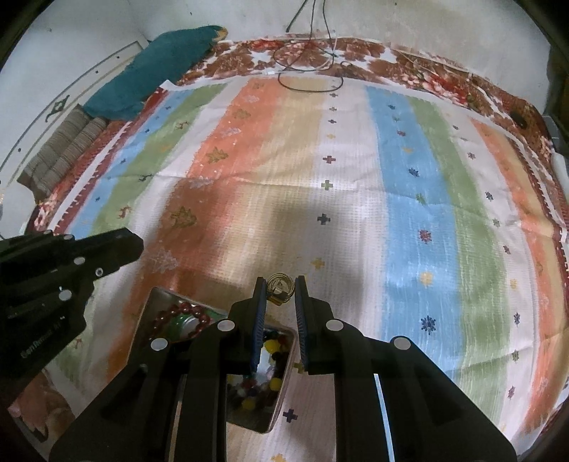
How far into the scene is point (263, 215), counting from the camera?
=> The depth is 280 millimeters.
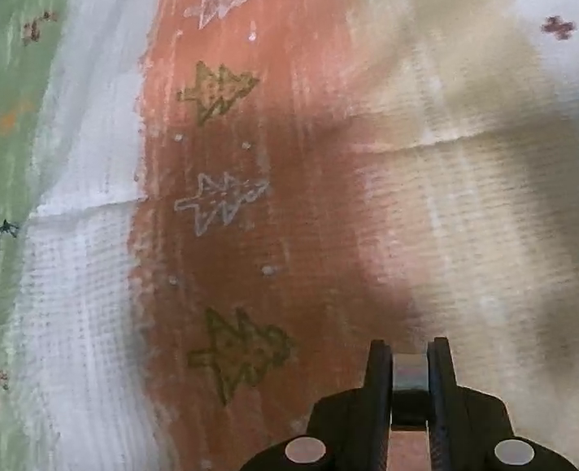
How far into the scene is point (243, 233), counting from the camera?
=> The depth is 210 millimeters.
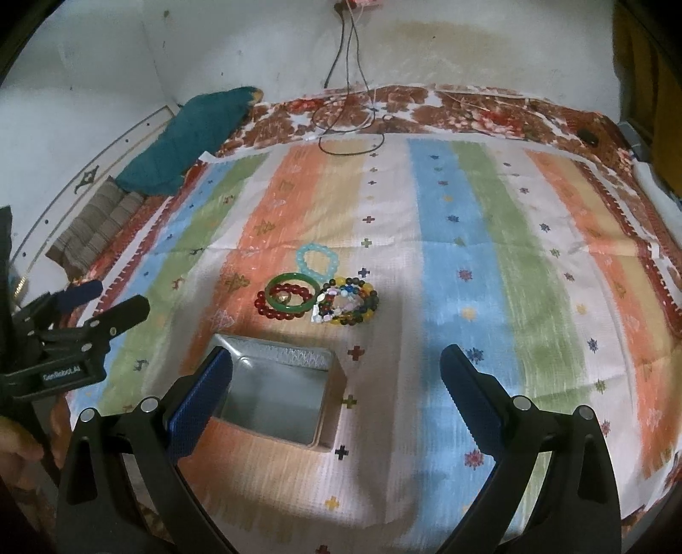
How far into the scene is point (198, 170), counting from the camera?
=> The depth is 687 millimeters.
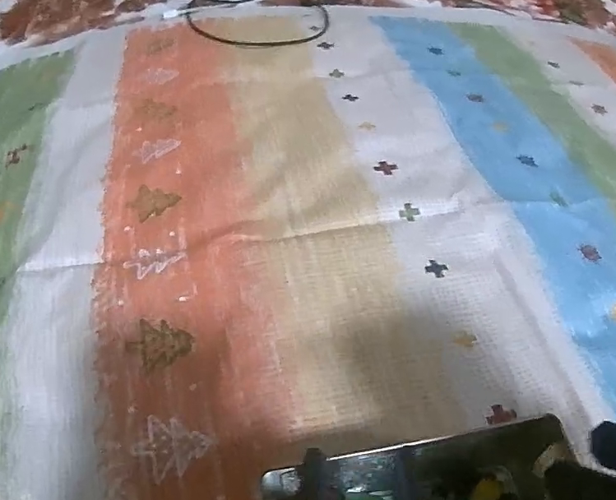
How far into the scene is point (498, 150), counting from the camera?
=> The depth is 446 millimeters.
